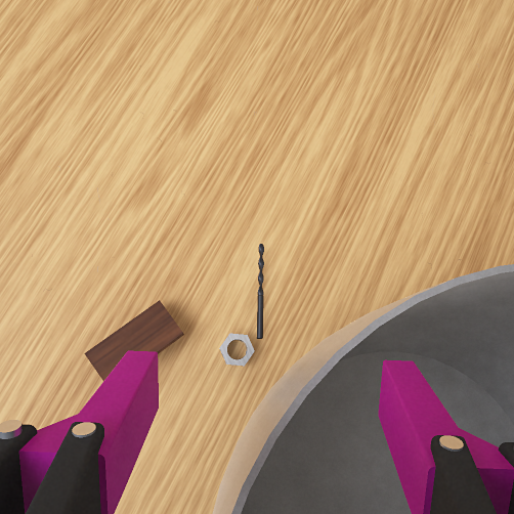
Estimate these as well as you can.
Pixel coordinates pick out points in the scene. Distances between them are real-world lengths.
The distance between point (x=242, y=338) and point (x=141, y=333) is 6.2 cm.
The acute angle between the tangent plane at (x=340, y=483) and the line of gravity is 90 degrees.
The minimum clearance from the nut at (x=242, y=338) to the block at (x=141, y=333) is 2.4 cm.
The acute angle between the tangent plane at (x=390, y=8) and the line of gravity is 90 degrees.
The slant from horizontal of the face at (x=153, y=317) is 0 degrees.
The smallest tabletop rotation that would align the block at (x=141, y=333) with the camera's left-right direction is 37 degrees.
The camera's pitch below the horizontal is 77 degrees.
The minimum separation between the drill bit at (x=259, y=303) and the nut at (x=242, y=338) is 0.5 cm.
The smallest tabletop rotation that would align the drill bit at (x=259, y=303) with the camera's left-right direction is 89 degrees.
